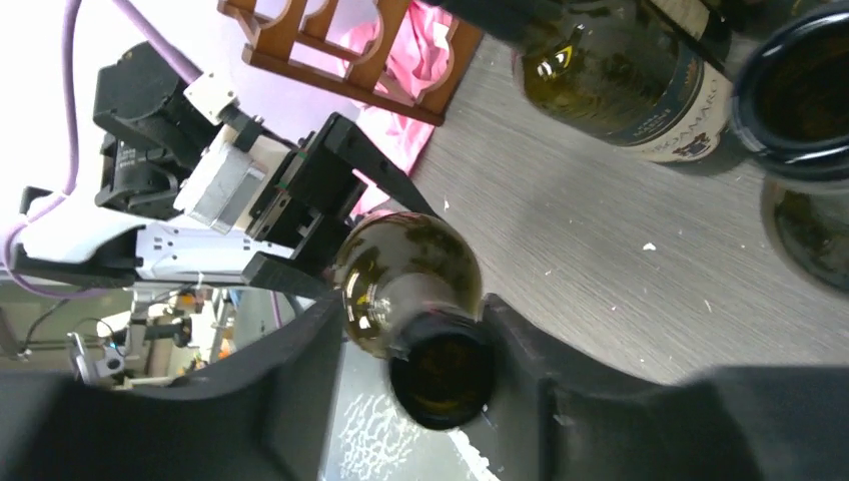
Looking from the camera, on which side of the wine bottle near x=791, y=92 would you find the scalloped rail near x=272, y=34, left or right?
Left

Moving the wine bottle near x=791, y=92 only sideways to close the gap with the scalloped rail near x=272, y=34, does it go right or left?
Left

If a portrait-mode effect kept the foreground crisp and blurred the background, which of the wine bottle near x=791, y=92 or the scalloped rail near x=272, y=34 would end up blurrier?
The scalloped rail

